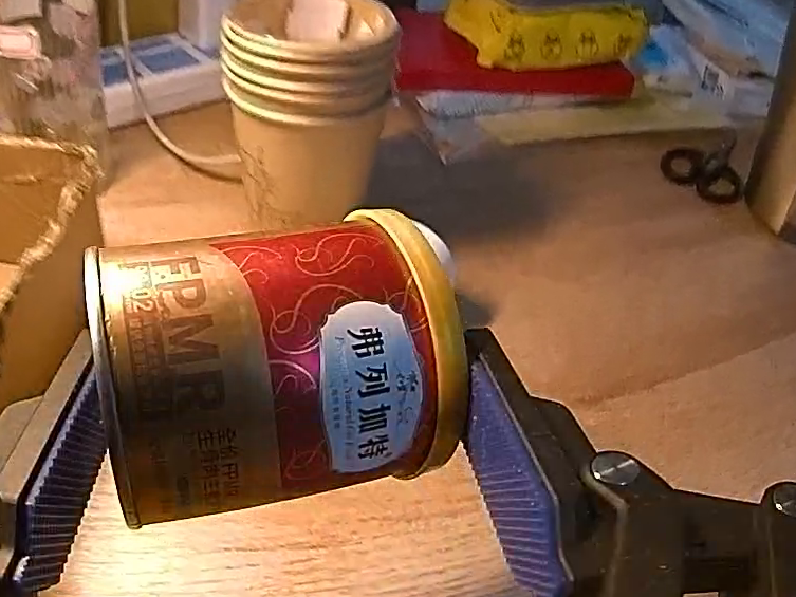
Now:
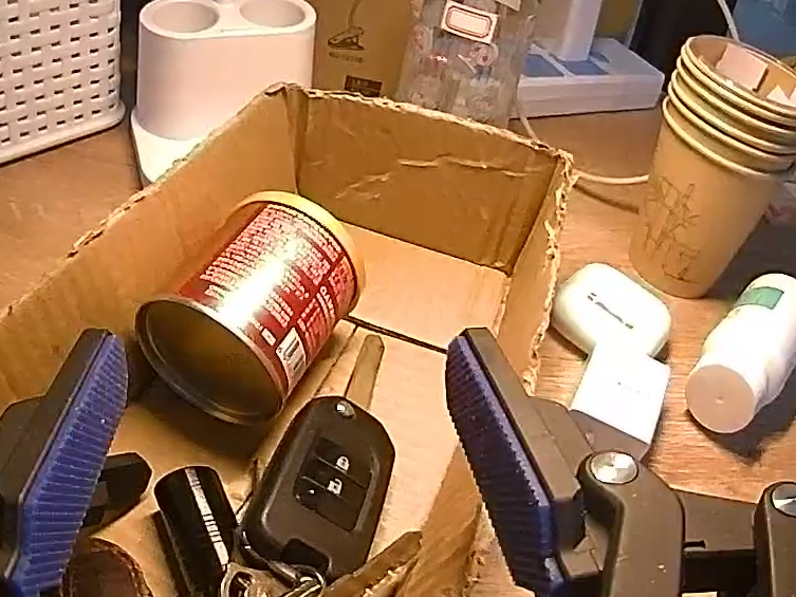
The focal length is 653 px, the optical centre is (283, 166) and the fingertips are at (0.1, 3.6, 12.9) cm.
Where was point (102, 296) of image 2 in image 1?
out of view
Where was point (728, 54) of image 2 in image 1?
[300, 5]
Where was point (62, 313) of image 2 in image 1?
out of view
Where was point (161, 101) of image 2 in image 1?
out of view
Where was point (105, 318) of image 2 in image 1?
out of view
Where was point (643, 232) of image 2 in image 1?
[247, 205]
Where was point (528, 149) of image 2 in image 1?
[59, 154]
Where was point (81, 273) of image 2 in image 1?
out of view
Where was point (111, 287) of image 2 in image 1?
out of view
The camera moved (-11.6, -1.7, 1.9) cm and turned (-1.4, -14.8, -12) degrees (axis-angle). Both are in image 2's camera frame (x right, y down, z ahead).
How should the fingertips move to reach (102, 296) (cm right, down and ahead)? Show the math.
Match in image 1: out of view, so can't triangulate
Depth by eye ≈ 19.3 cm
Right of the camera ≈ -5.6 cm
Down from the camera ≈ 4.0 cm
From the fingertips = (right, down, depth) - fingertips = (-5.6, 4.0, 19.3) - (0.1, 3.6, 12.9) = (-5.7, 0.4, 6.4) cm
Between the fingers? no
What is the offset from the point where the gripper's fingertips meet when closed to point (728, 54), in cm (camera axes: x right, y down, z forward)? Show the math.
Match in image 1: (300, 5)
Lens distortion: too large to triangulate
Depth by eye ≈ 25.6 cm
Right of the camera ≈ 21.3 cm
Down from the camera ≈ -5.4 cm
From the fingertips = (right, down, depth) - fingertips = (21.3, -5.4, 25.6) - (0.1, 3.6, 12.9) = (21.2, -9.0, 12.7) cm
Between the fingers? no
